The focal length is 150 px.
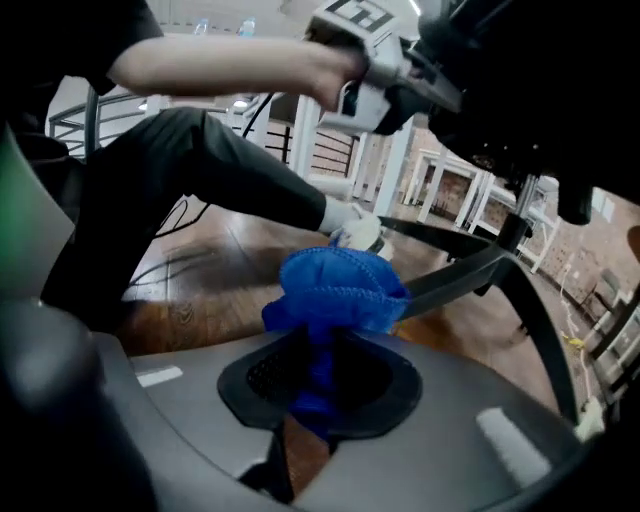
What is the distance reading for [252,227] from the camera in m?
0.437

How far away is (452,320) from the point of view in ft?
0.797

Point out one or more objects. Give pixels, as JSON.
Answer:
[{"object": "dark chair leg", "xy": [455, 280]}]

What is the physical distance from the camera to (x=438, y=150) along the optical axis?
5.652 feet

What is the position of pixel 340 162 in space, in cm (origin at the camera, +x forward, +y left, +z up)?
(263.5, -36.9, 170.3)

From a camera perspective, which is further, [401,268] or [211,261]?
[401,268]

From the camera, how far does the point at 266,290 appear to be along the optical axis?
24.4 cm

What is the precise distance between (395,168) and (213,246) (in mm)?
565

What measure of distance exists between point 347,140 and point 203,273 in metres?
3.146

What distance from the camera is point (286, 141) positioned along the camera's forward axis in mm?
1751

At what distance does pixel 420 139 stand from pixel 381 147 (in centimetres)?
165.5

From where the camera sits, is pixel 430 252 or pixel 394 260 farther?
pixel 430 252

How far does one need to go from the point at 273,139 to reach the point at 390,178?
1906 mm

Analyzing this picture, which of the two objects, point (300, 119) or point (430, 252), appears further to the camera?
point (300, 119)

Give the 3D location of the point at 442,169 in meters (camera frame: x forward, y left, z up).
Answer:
(0.802, -0.841, 0.568)

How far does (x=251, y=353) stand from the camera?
5.6 centimetres

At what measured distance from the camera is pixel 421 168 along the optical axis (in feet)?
5.583

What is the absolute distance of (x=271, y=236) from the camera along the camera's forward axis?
0.409m
